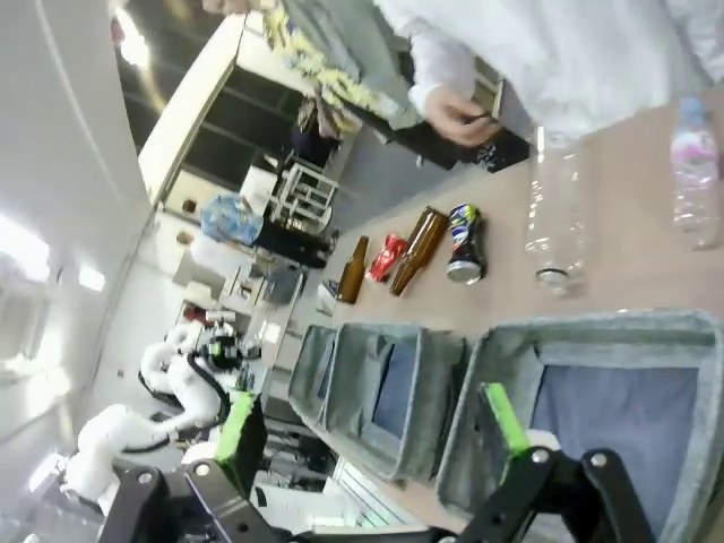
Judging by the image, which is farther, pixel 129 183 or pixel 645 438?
pixel 129 183

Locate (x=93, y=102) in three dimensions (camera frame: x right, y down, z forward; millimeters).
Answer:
(-1963, -1298, 2320)

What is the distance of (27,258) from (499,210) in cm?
294.8

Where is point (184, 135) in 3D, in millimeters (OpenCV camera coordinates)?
(-2402, -1965, 4937)

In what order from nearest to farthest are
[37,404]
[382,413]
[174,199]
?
[382,413] → [37,404] → [174,199]

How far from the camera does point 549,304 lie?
1.581 ft

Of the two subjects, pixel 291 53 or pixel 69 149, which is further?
pixel 69 149

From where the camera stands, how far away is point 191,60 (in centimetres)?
468.3

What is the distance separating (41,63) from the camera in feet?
4.83

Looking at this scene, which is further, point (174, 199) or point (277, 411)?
point (174, 199)

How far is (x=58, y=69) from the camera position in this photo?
166.6 cm

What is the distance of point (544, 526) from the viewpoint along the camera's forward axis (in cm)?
33.1

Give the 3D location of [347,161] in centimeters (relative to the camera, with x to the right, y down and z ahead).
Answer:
(-19.4, -163.4, 544.2)

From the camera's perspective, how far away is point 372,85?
1.20 metres

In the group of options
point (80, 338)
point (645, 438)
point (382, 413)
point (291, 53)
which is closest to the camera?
point (645, 438)

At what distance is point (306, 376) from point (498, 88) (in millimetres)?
2351

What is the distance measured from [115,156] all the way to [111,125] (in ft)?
1.50

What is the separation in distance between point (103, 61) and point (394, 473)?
308.4 cm

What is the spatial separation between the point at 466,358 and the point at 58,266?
3.44m

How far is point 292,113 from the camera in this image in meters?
5.56

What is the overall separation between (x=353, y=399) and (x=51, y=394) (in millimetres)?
3949

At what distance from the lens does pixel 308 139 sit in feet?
17.00

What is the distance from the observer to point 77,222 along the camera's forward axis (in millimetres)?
2857
